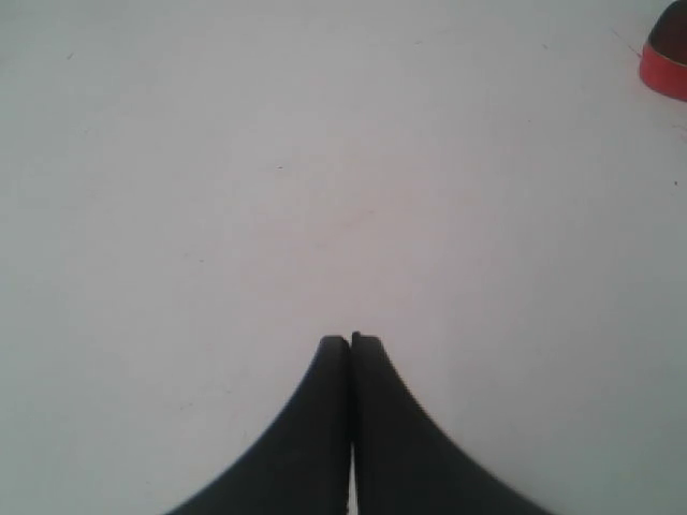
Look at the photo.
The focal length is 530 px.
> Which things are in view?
A dark gripper, a pale surface with a few small marks, and a partly cut-off red and dark rounded object.
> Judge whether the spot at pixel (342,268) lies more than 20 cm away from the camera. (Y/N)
Y.
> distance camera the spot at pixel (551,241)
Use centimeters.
Approximately 29.2 cm.
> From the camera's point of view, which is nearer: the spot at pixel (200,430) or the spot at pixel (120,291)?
The spot at pixel (200,430).
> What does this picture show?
It shows a mostly bare, pale surface with a dark gripper at the bottom edge and part of a red, rounded object with a dark top or inside in the upper right corner.
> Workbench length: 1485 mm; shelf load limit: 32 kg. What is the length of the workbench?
The workbench is 1485 mm long.
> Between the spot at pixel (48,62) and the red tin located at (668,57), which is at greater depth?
The spot at pixel (48,62).
